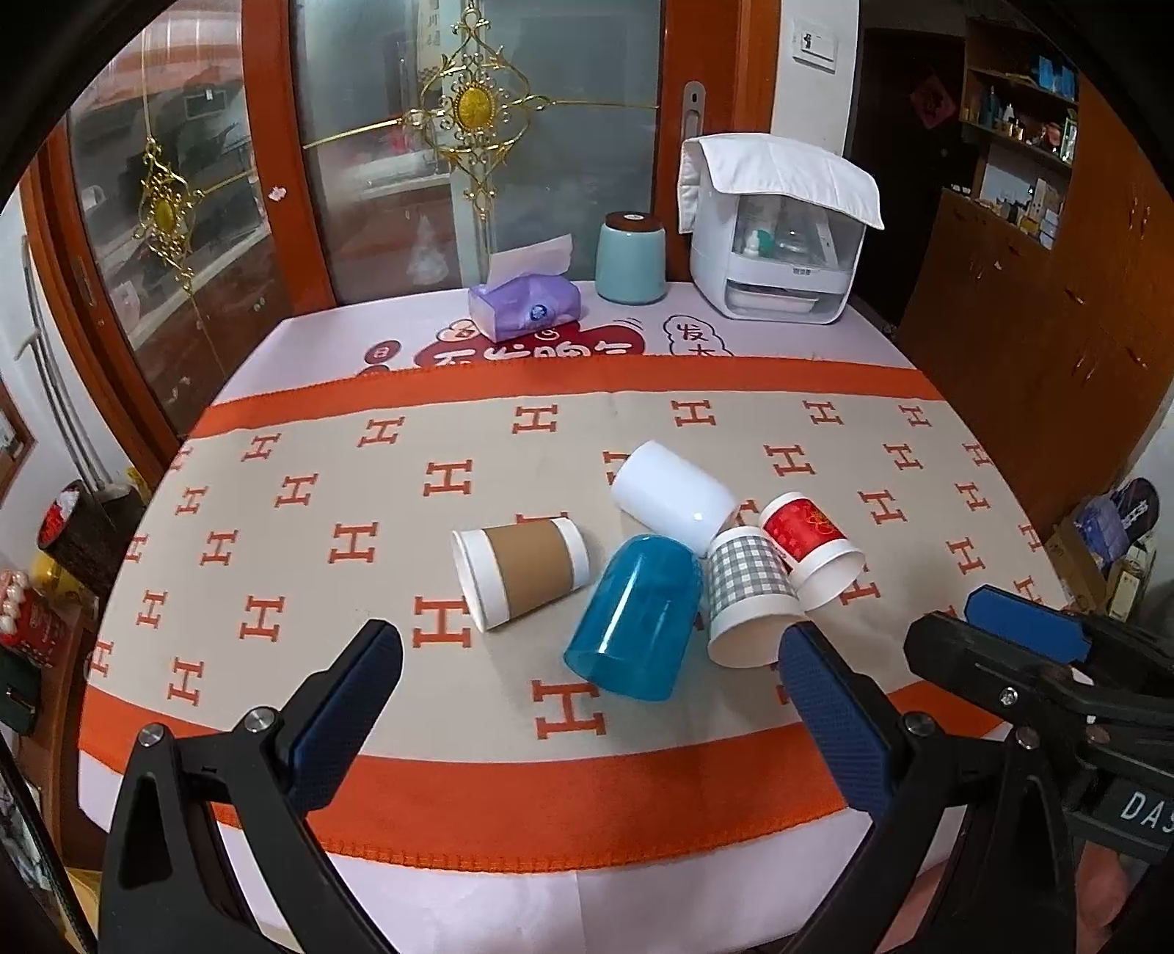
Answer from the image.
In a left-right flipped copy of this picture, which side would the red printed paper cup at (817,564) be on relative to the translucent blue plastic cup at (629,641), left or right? left
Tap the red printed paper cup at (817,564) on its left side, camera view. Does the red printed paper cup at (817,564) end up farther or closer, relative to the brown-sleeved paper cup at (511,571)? farther
